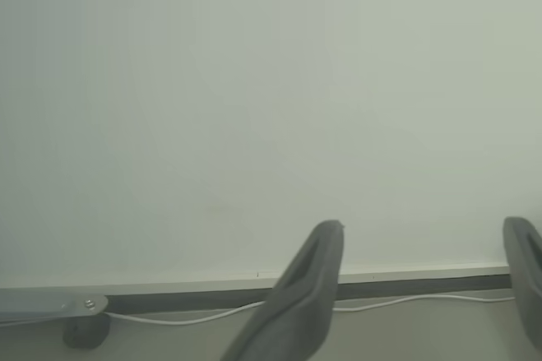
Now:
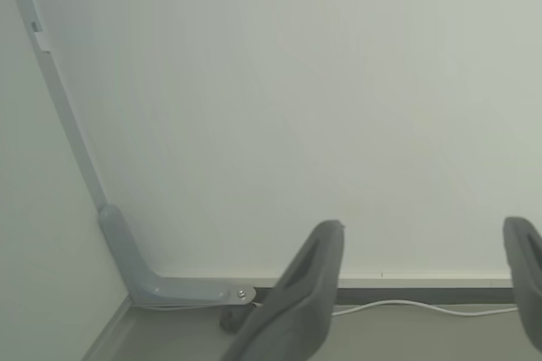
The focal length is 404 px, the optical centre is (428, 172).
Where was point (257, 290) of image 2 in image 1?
[110, 299]
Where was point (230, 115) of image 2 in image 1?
[68, 101]
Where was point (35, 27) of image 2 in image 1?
out of view
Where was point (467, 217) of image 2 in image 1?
[347, 212]
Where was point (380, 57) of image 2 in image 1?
[247, 44]
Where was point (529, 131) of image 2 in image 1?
[406, 128]
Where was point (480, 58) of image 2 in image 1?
[355, 53]
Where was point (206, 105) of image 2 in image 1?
[37, 89]
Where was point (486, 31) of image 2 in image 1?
[360, 26]
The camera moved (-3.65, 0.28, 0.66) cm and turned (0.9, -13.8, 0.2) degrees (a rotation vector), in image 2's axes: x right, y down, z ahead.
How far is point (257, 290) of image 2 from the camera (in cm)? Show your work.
In image 1: (110, 299)
Lens distortion: too large to triangulate
Depth ≈ 69.9 cm
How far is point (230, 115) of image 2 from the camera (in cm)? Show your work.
In image 1: (68, 101)
Lens distortion: too large to triangulate
Depth ≈ 55.2 cm
